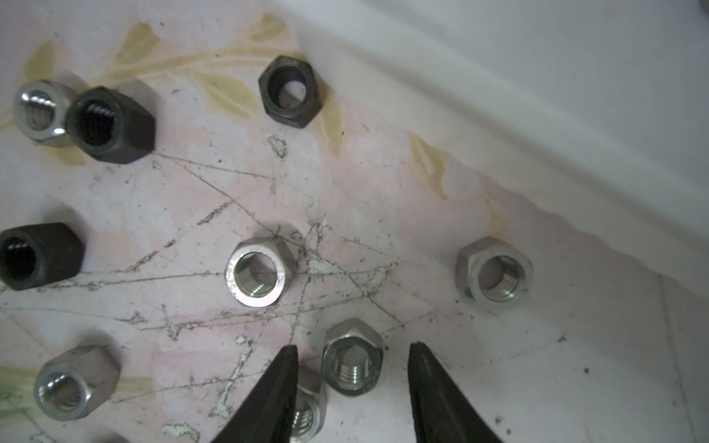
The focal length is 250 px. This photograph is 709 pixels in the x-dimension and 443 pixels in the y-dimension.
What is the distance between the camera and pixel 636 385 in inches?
4.12

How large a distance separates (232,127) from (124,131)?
0.037 m

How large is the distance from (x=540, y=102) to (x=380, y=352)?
0.113 m

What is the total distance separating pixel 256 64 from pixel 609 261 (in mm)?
164

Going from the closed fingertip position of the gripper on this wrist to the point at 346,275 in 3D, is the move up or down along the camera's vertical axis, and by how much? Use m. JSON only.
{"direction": "up", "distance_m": 0.028}

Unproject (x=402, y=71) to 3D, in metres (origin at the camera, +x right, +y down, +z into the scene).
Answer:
(0.021, -0.054, 0.099)

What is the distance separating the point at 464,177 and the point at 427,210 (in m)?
0.019

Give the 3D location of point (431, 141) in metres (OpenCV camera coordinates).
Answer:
(0.033, -0.029, 0.101)

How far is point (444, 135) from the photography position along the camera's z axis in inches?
3.95

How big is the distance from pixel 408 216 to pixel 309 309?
5.6 cm

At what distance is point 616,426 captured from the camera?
10.6 cm

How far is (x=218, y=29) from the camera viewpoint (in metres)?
0.102

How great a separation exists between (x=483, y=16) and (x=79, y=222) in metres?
0.187

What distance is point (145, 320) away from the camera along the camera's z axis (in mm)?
110

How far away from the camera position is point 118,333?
0.363 feet

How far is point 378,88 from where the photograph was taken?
0.100 meters

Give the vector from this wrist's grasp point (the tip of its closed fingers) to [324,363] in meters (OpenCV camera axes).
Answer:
(-0.011, 0.004, 0.004)

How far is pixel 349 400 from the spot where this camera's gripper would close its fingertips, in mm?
28

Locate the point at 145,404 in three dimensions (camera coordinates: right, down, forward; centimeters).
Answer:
(-9.3, 7.9, 11.2)

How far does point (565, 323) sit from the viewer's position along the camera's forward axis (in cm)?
10.4

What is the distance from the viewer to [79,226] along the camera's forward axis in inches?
4.27

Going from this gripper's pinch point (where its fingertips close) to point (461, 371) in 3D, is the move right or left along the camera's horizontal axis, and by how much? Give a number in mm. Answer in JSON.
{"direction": "right", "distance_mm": 47}
